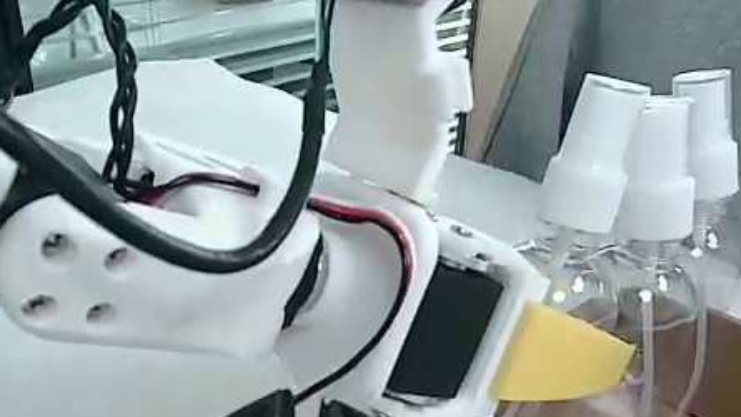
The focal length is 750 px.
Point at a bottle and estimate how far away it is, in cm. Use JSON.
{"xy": [716, 257], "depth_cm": 29.6}
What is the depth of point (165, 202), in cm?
15.4
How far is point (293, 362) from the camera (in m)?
0.17
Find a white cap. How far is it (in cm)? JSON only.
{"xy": [583, 184], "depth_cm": 21.3}
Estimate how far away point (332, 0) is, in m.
0.16
